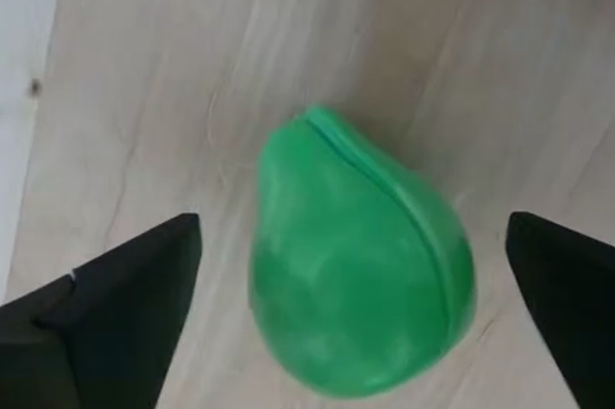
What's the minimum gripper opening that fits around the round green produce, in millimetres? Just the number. 55
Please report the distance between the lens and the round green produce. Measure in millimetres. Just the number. 88
